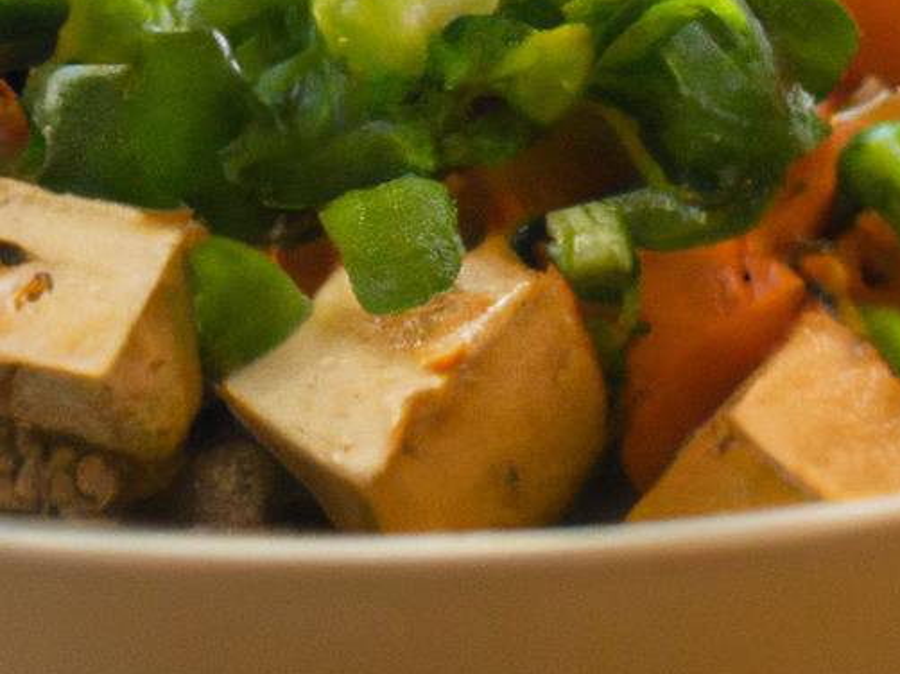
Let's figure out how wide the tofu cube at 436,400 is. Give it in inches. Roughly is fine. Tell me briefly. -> It's about 1 inch across.
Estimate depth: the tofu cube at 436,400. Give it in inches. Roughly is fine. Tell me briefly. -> Depth: 12 inches.
